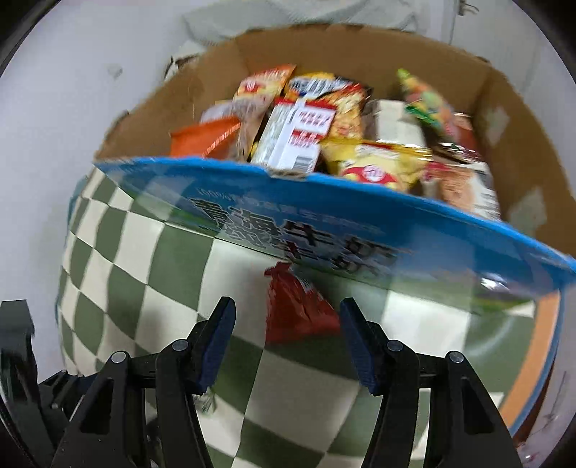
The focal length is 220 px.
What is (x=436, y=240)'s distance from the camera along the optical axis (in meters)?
0.065

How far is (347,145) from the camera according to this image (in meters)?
0.143

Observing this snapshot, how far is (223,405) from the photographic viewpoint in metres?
0.156

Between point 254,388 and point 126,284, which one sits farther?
point 126,284

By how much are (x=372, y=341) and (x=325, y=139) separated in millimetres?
146

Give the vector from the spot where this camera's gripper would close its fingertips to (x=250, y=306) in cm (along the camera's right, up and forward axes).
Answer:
(-3.1, -1.4, 4.3)

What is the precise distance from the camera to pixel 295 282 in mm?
158

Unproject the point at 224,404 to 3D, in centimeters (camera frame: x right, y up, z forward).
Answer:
(-5.6, -14.4, 15.7)

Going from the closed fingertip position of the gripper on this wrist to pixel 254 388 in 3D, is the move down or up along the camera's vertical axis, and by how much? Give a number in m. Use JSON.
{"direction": "down", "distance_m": 0.081}

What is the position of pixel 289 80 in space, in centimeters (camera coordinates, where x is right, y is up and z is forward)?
(0.3, 19.7, 21.7)

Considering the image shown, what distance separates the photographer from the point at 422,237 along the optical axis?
68 mm

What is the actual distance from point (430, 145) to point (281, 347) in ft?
0.764

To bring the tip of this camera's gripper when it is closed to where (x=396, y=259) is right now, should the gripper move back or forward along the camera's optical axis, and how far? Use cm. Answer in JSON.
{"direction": "back", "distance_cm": 3.6}

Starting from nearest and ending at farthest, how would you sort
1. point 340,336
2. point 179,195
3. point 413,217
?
point 413,217, point 179,195, point 340,336

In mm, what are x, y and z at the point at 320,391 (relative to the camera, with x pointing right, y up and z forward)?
(25, -110, 138)

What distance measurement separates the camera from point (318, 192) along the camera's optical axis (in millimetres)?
68

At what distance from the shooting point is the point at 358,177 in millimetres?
127

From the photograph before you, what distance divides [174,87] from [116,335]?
303 mm

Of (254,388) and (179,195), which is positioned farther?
(254,388)

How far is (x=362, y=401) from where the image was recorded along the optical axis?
0.420 feet

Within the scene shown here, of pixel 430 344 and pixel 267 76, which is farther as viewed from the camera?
pixel 267 76

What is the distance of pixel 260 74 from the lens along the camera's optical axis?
0.763ft

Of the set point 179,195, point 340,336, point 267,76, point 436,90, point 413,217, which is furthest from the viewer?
point 267,76

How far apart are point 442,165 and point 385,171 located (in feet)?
0.179

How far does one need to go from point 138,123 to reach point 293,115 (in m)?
0.148

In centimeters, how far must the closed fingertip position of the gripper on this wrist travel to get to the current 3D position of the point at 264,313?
4.6

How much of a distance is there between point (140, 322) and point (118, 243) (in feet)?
0.362
